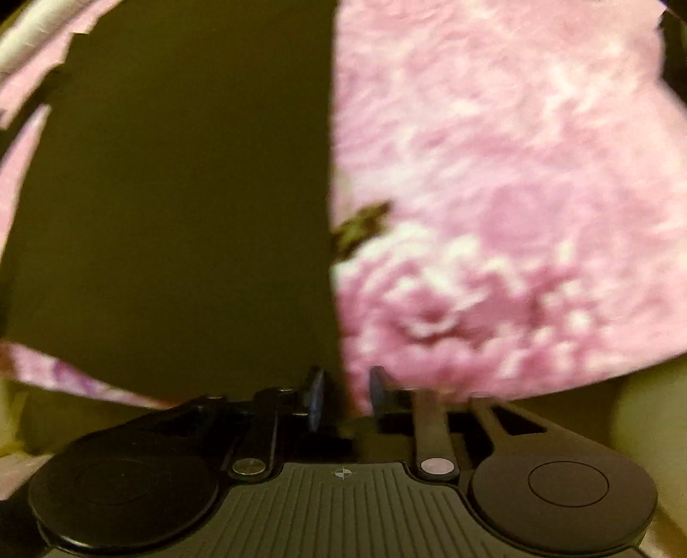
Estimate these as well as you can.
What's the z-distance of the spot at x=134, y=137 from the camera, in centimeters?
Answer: 20.0 centimeters.
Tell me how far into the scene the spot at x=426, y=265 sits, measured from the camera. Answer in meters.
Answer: 0.173 meters.
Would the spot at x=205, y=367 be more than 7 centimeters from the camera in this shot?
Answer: Yes.
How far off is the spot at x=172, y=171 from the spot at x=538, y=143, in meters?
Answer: 0.247 meters.
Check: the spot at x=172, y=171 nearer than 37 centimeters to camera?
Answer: Yes.
